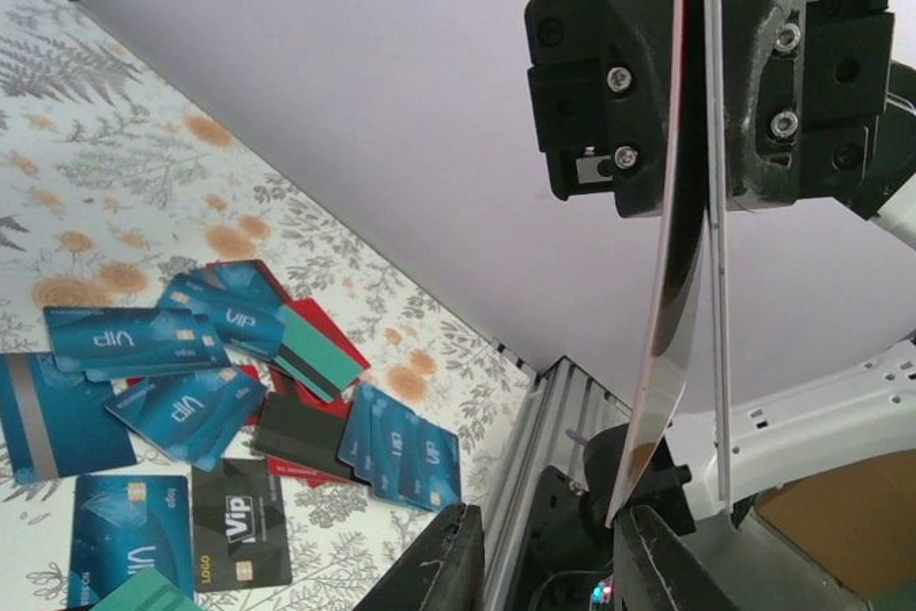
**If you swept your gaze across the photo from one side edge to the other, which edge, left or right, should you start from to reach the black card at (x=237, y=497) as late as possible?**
Right

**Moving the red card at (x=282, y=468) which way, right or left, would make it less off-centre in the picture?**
Right

